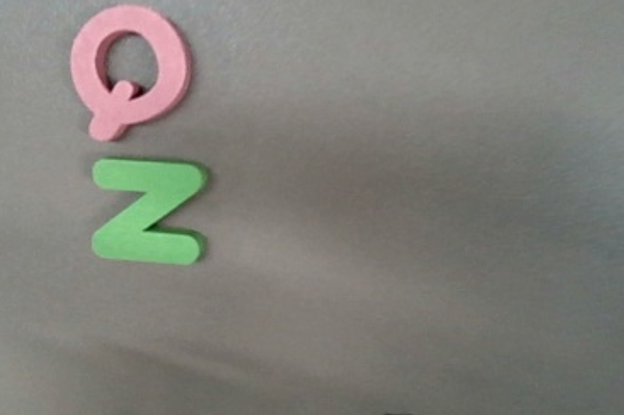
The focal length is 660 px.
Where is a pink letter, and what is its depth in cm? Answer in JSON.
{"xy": [116, 104], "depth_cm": 18.7}
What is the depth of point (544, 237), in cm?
18.7
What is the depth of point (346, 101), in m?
0.187
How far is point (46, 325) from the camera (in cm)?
20.9
